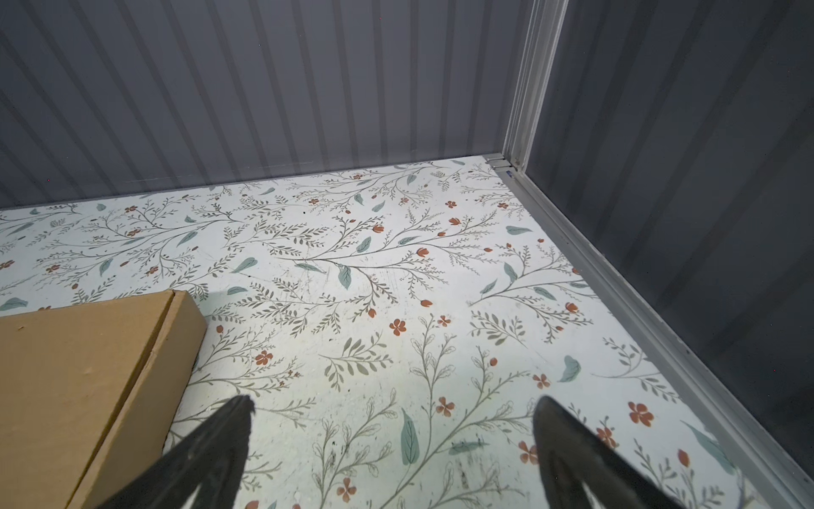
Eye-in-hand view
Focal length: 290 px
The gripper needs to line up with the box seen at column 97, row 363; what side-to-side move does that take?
8.5 in left
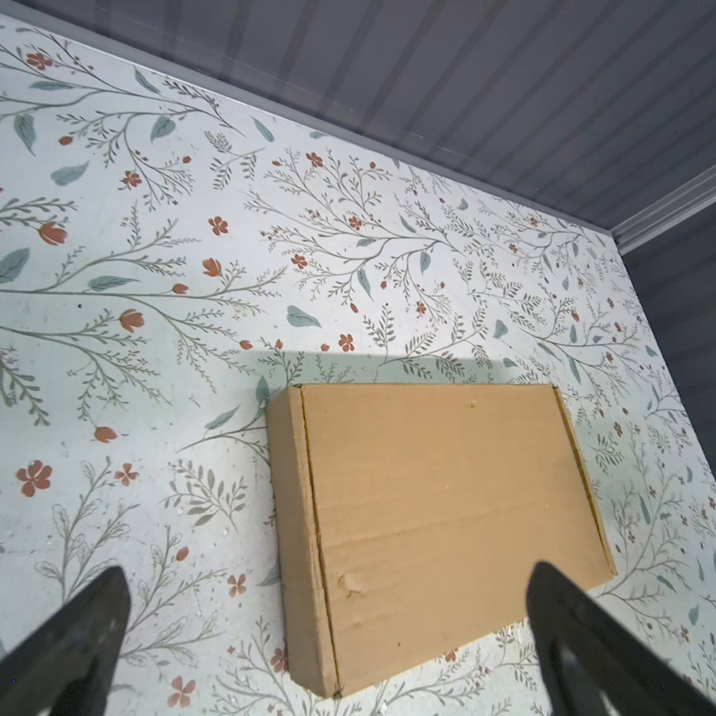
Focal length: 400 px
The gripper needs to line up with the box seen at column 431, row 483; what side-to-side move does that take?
3.0 in right
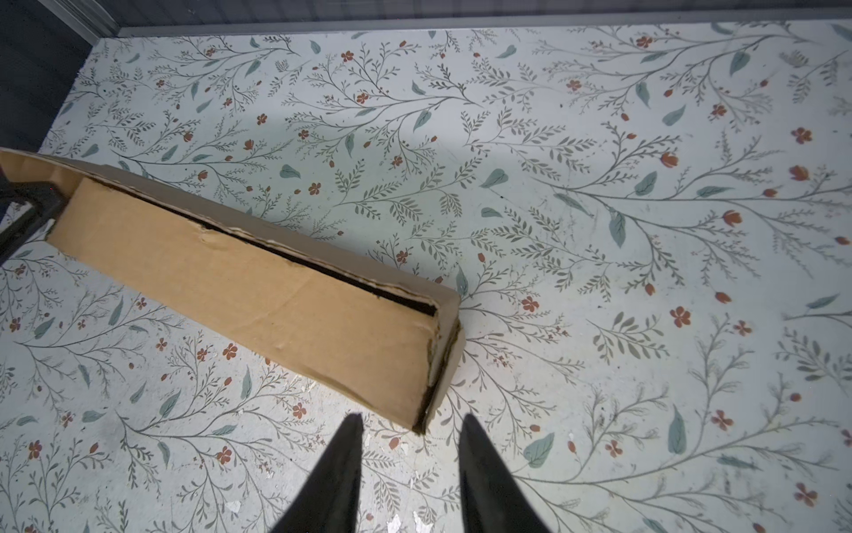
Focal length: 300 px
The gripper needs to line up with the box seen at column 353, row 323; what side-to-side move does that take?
1.0 in left
